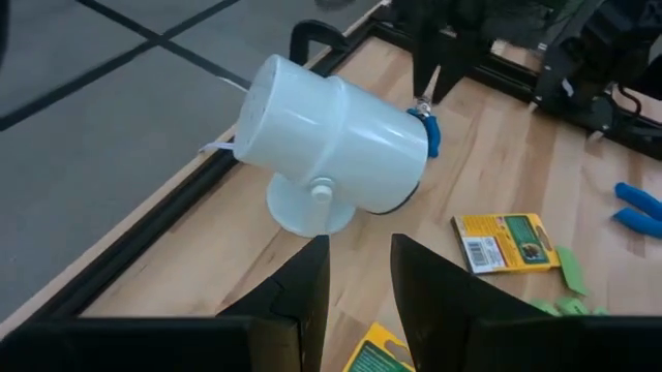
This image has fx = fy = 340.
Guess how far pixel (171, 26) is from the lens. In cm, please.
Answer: 198.0 centimeters
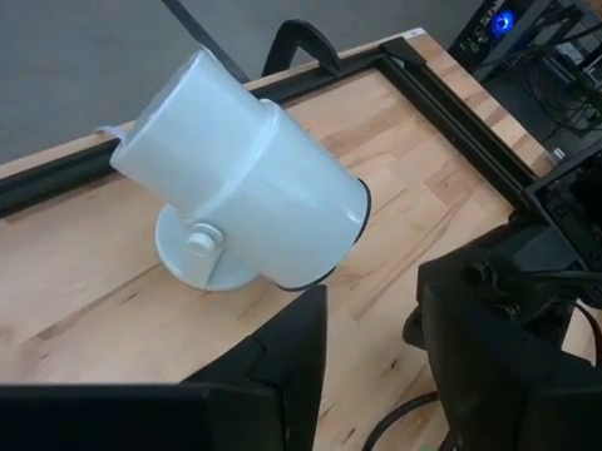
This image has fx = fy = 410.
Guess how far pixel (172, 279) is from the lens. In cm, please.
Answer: 35.4 centimeters
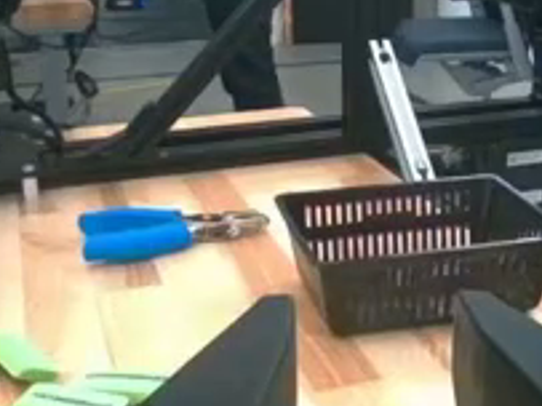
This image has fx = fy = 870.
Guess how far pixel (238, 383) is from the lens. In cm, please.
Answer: 7.9 centimeters
